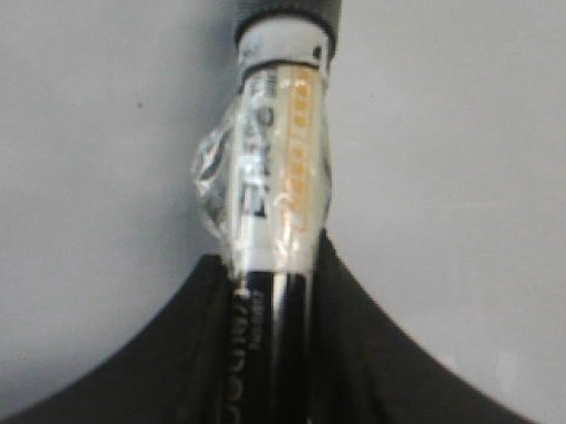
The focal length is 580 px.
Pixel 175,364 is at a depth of 8.2 cm.
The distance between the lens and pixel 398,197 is 16.9 cm.
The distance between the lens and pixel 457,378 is 8.2 cm.
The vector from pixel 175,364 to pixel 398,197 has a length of 10.2 cm.
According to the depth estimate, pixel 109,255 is 16.8 cm from the camera.
